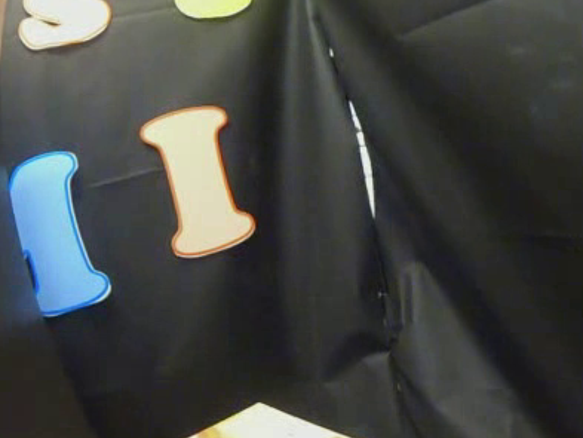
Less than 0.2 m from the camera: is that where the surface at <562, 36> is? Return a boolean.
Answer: false
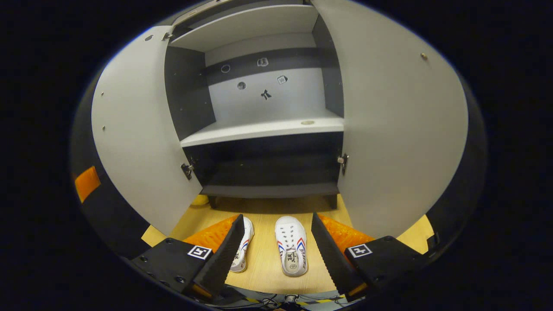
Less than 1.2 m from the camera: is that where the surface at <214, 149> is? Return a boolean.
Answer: true
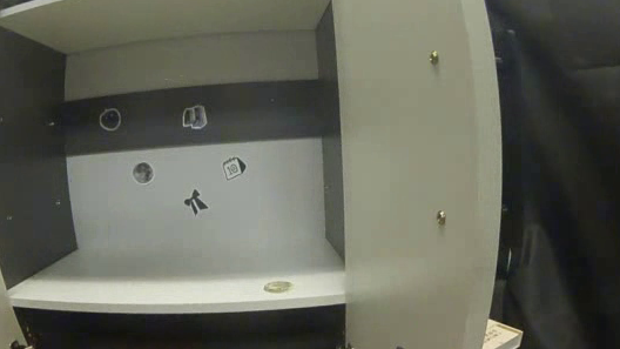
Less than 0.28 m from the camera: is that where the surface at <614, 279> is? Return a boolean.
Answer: false
